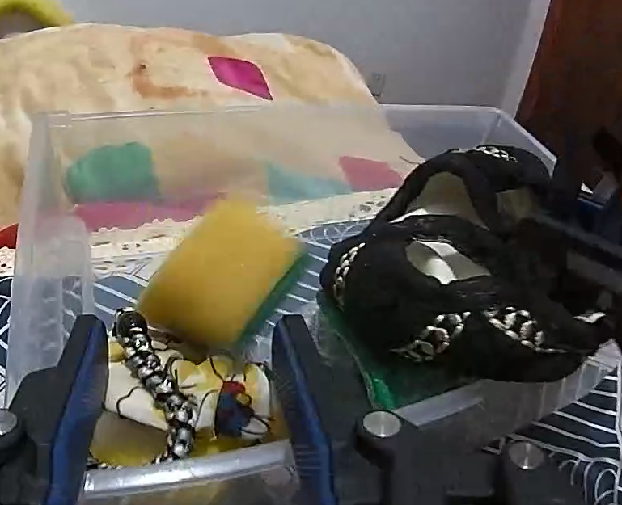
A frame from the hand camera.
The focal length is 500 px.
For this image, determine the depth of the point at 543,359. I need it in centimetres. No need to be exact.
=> 12 centimetres
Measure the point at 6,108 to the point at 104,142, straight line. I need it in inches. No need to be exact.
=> 15 inches
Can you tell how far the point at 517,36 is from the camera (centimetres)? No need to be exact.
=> 203 centimetres
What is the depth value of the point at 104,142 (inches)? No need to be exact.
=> 8 inches
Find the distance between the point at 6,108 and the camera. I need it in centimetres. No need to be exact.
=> 47 centimetres
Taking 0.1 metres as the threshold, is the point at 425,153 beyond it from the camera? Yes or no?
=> yes
